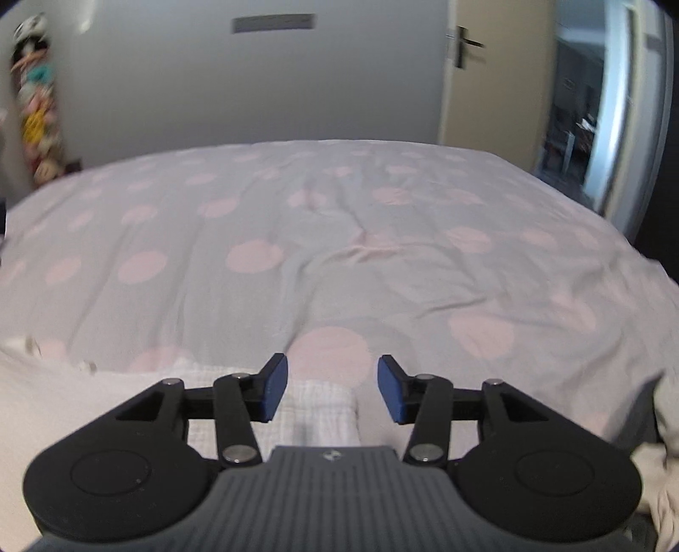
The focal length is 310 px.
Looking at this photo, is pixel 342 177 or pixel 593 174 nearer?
pixel 342 177

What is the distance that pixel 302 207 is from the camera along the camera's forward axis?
479 mm

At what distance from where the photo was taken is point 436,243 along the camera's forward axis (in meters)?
0.400

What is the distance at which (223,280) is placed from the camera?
328mm

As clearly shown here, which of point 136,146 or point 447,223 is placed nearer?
point 447,223

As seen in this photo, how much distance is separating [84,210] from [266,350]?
1.821 feet

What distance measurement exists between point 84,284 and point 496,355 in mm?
464

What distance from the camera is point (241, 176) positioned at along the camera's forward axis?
607mm

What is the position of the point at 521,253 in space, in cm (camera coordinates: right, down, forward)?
(26.5, -4.6, 39.3)

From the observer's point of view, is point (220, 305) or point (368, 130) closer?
point (220, 305)

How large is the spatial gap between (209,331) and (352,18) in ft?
5.538

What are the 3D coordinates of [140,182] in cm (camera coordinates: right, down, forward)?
(-43.9, -23.5, 60.4)

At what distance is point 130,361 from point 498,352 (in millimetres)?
325

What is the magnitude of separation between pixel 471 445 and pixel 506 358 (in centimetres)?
10.5

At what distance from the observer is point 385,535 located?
0.037 metres

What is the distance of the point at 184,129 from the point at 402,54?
121.3 cm

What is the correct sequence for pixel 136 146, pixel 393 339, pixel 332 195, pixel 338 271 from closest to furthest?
1. pixel 393 339
2. pixel 338 271
3. pixel 332 195
4. pixel 136 146

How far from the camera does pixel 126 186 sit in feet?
1.945

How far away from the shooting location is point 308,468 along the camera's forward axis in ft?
0.172

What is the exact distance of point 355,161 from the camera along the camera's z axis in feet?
2.306

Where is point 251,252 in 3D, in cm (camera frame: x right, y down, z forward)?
(-9.7, -4.0, 37.3)

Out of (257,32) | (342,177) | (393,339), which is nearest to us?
(393,339)

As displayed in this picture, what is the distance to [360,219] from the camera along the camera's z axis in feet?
1.471
